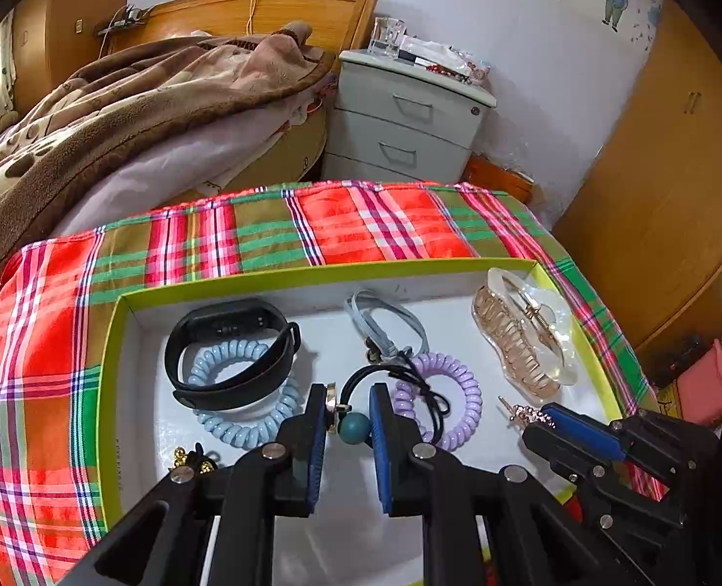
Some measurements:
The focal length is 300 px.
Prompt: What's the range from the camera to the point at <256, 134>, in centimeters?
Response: 46.1 cm.

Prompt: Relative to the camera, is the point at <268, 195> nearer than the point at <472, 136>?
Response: Yes.

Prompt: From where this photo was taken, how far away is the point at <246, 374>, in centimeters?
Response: 11.3 cm.

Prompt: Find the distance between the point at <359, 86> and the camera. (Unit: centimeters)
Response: 63.2 cm.

